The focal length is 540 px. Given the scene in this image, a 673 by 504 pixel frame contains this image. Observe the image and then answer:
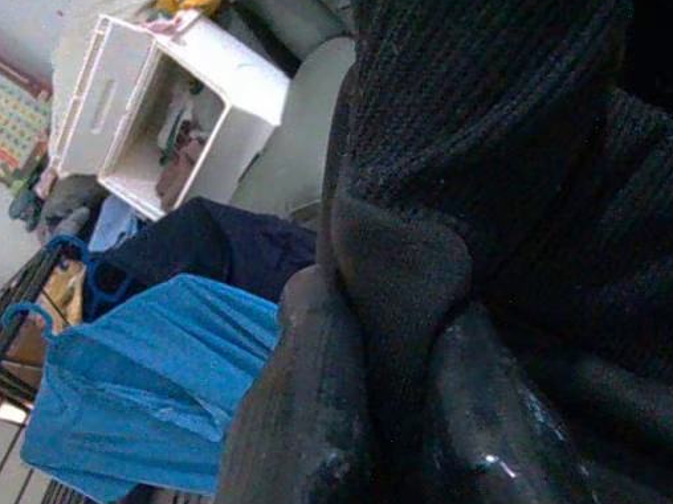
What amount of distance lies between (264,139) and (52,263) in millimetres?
511

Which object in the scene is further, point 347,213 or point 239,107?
point 239,107

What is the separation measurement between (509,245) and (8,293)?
89.1 cm

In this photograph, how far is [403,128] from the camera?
0.07 metres

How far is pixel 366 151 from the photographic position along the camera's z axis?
0.07 metres

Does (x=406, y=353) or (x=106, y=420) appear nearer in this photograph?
(x=406, y=353)

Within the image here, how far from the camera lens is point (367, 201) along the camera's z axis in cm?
7.0

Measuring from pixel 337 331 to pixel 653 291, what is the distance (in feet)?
0.19

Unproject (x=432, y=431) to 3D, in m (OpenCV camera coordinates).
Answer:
(0.012, 0.022, 0.064)

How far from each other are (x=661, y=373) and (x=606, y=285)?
0.02 m

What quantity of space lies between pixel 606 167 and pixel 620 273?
1.9cm

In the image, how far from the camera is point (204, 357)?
84.4cm

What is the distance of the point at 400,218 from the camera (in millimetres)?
69

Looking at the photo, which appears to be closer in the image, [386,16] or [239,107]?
[386,16]

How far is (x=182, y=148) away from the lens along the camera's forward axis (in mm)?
1178

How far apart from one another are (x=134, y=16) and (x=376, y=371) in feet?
4.83

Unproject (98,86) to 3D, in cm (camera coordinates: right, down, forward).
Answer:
(-47.6, -33.1, 106.8)

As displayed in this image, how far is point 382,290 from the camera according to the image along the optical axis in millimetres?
69

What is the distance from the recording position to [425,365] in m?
0.07

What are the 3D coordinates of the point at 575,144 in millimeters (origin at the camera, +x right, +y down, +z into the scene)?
(33, -15, 74)

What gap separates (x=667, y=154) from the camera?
8.0cm

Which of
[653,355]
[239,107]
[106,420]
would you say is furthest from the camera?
[239,107]

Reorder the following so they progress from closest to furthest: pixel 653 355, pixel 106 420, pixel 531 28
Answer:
pixel 531 28 < pixel 653 355 < pixel 106 420
